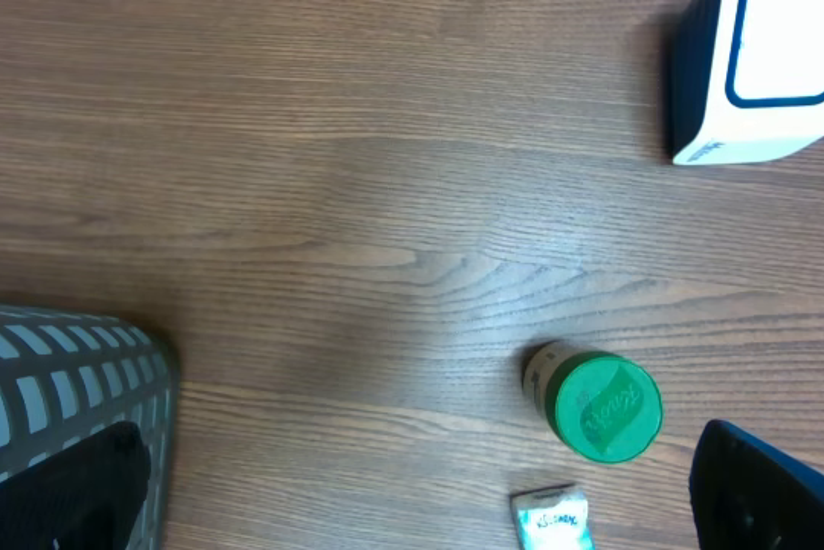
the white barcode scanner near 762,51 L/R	right
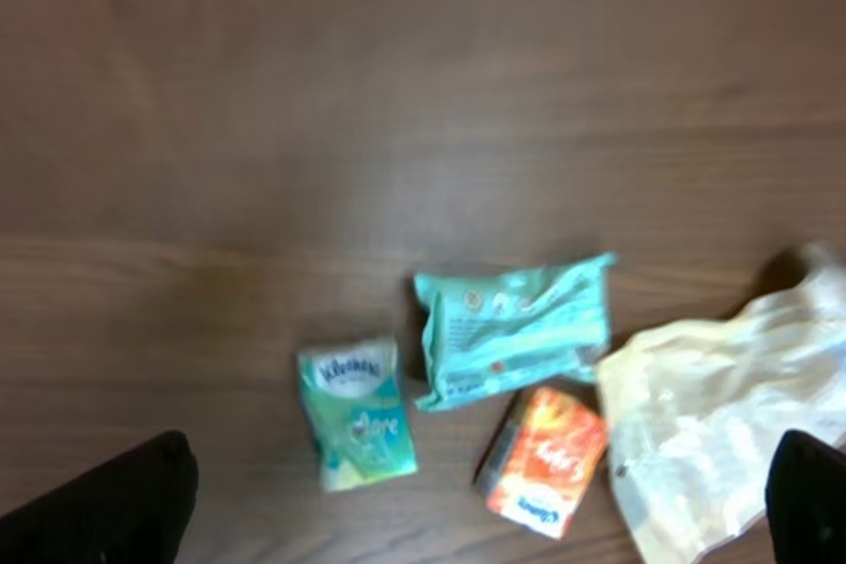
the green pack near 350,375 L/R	left
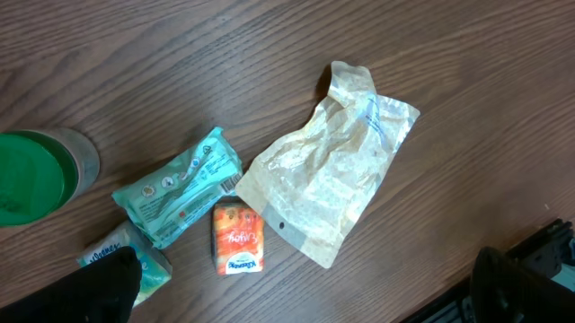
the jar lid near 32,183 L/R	left
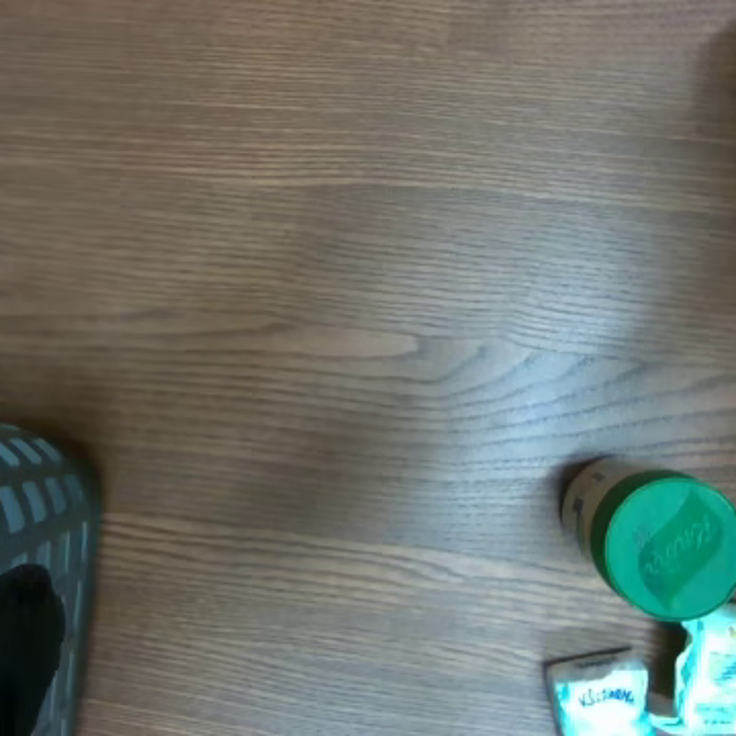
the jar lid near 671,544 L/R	right
